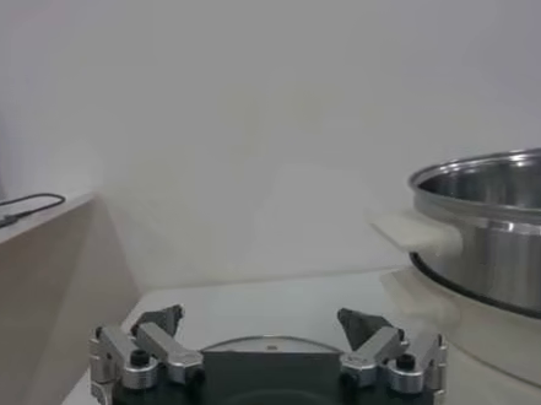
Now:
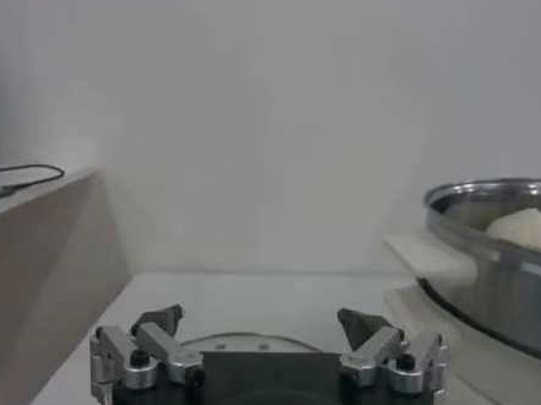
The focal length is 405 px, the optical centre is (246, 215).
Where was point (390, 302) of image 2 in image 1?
[388, 285]
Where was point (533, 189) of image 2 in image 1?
[518, 162]
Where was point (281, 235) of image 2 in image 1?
[283, 239]
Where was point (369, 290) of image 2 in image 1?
[376, 284]
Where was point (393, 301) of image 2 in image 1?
[390, 284]
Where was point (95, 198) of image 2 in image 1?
[99, 223]
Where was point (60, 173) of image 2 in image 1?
[61, 200]
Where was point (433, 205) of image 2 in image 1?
[420, 186]
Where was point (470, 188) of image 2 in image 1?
[456, 167]
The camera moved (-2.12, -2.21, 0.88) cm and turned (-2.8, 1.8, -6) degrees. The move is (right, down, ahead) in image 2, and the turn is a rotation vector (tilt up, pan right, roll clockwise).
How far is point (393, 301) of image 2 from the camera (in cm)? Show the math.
In image 1: (390, 284)
Lens distortion: small
Corrected for the turn = (390, 284) rotated by (2.8, -1.8, 6) degrees = (368, 277)
Parallax in x = 368 - 393 = -25 px
Pixels from centre = 368 - 246 = 122 px
Depth = (focal length × move right - pixels from centre × move ahead) / parallax = (405 × (-2.12) - 122 × 0.88) / (-25) = (-858.6 - 107.36) / (-25) = -965.96 / (-25) = 38.6 cm
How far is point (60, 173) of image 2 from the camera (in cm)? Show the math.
In image 1: (61, 200)
Lens distortion: small
Corrected for the turn = (61, 200) rotated by (2.8, -1.8, 6) degrees = (48, 159)
Parallax in y = 159 - 173 = -14 px
Pixels from centre = 159 - 215 = -56 px
Depth = (focal length × move down - pixels from centre × move ahead) / parallax = (405 × (-2.21) - (-56) × 0.88) / (-14) = (-895.05 - (-49.28)) / (-14) = -845.77 / (-14) = 60.4 cm
